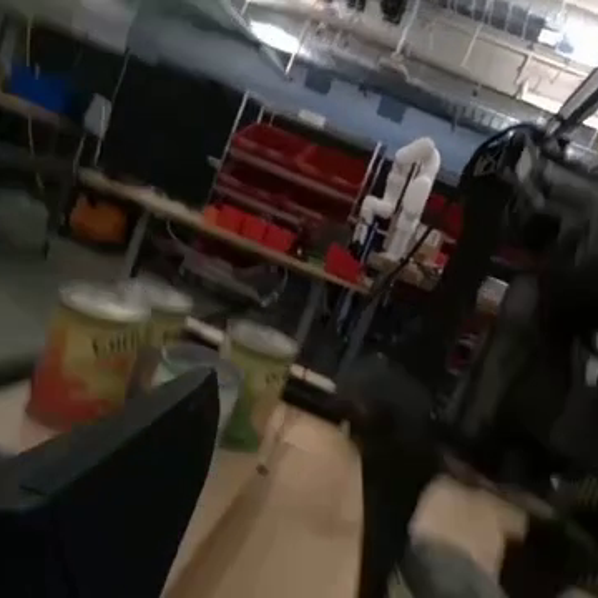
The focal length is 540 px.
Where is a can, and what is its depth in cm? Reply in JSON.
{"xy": [82, 379], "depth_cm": 39.3}
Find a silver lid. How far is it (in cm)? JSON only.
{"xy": [95, 299], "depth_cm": 40.6}
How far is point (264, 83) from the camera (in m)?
4.916
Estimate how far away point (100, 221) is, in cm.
424.5
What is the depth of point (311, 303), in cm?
344.4
